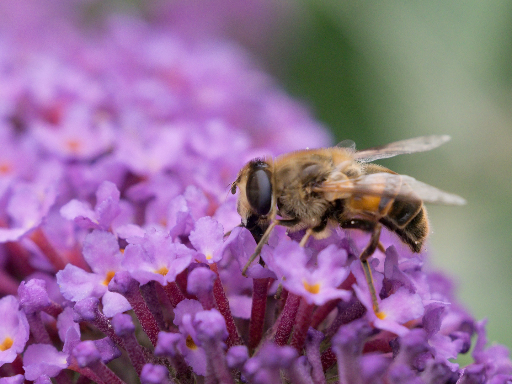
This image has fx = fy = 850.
What's the range from the camera to the point at 134,159? It's about 0.073 meters away.
What's the range from the camera to the purple flower near 309,276? It's about 0.052 meters away.
What's the range from the camera to the bee? It's about 0.056 meters away.
What's the range from the camera to the point at 10,222? It's about 0.066 meters away.
What's the range from the camera to the point at 348,193? It's about 0.056 meters away.
What's the range from the camera to the point at 320,232? It's about 0.056 meters away.
So how far is the purple flower near 309,276 from the bee near 339,196? Close to 0.006 meters.
What's the as-the-crow-flies distance from the point at 348,193 to the point at 10,222? Somewhere around 0.027 meters.
